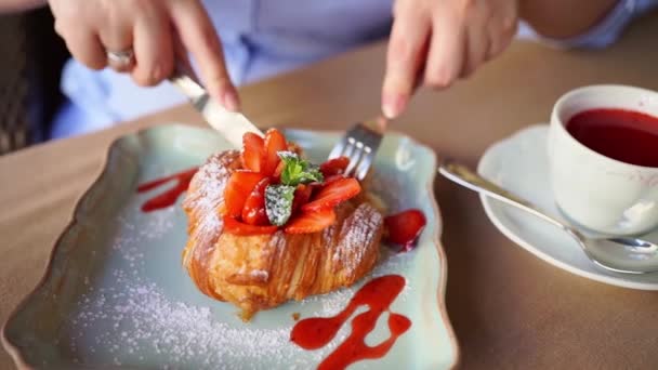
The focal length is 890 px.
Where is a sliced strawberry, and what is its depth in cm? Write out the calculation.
Location: (333, 195)
Endpoints: (302, 210), (357, 183)
Apparent size = sqrt((357 - 302)**2 + (210 - 183)**2) = 61 px
Actual size ~ 3.7 cm
Depth = focal length * actual size / apparent size = 890 * 3.7 / 61 = 54.0 cm
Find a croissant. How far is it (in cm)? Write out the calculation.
Location: (272, 252)
Endpoints: (189, 237), (376, 261)
Apparent size = sqrt((376 - 189)**2 + (261 - 237)**2) = 189 px
Actual size ~ 11.2 cm
Depth = focal length * actual size / apparent size = 890 * 11.2 / 189 = 52.7 cm
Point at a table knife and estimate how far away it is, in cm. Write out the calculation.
Location: (214, 109)
Endpoints: (172, 75), (262, 135)
Apparent size = sqrt((262 - 172)**2 + (135 - 75)**2) = 108 px
Actual size ~ 7.4 cm
Depth = focal length * actual size / apparent size = 890 * 7.4 / 108 = 61.0 cm
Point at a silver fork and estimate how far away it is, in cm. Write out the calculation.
Location: (360, 146)
Endpoints: (345, 173), (379, 117)
Apparent size = sqrt((379 - 345)**2 + (173 - 117)**2) = 66 px
Actual size ~ 4.5 cm
Depth = focal length * actual size / apparent size = 890 * 4.5 / 66 = 60.7 cm
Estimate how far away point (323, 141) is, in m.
0.64
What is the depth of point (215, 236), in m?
0.53
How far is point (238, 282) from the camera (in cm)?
51.3
